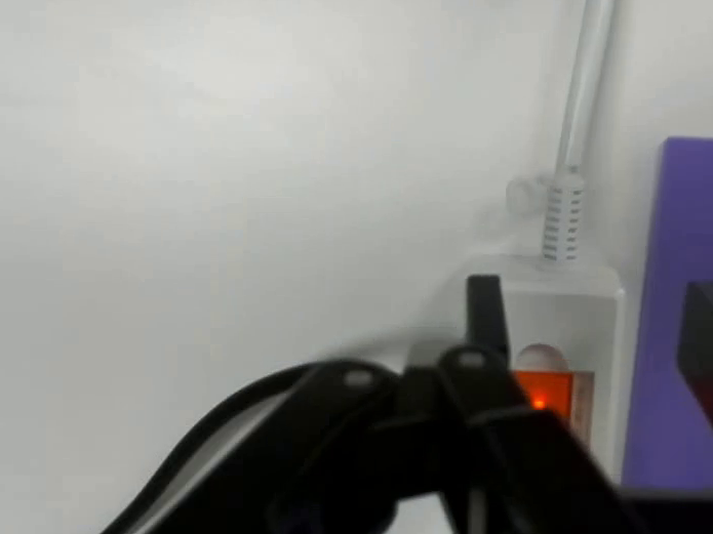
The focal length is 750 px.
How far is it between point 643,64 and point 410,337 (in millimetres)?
121

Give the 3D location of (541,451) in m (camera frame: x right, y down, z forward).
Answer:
(0.023, 0.023, 0.093)

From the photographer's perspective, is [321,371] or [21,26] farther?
[21,26]

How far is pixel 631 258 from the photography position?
0.245 meters

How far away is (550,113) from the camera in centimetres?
23.9

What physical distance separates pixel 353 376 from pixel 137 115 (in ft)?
0.583

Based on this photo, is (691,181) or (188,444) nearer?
(691,181)

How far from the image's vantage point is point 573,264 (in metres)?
0.232

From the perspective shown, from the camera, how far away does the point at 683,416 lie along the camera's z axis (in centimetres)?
25.2

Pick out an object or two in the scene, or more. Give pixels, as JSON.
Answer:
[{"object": "white cord", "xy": [590, 52]}]

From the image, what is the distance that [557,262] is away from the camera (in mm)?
230

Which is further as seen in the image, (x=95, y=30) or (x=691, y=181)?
(x=95, y=30)

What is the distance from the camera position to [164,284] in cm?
27.6

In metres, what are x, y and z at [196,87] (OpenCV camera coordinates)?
(-0.053, -0.060, 0.260)

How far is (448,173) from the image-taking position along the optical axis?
0.249 m

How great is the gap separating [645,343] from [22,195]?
0.222 metres

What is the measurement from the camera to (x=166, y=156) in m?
0.267

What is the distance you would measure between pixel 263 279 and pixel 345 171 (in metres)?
0.048
